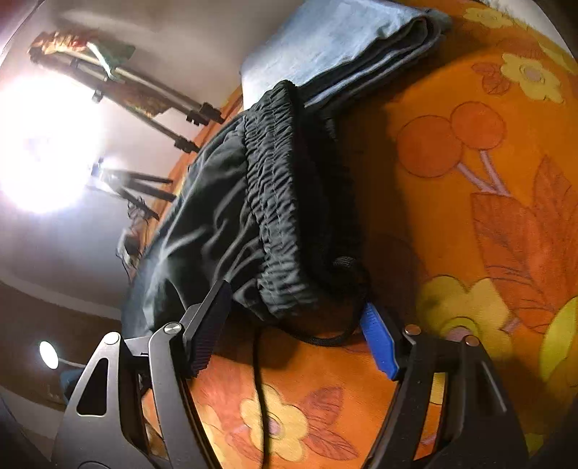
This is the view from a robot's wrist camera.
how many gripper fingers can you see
Two
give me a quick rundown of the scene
A dark, bunched-up garment with a ribbed edge lies on an orange flower-print cloth, right by the black gripper fingers. A folded blue-grey cloth sits behind it. Some stands or arm-like equipment and a bright light are in the background at left.
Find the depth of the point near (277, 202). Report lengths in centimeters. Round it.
11 centimeters.
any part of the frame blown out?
Yes, a bright light at the left
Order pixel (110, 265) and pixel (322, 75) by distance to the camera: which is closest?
Pixel (322, 75).
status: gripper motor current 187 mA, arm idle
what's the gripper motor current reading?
187 mA
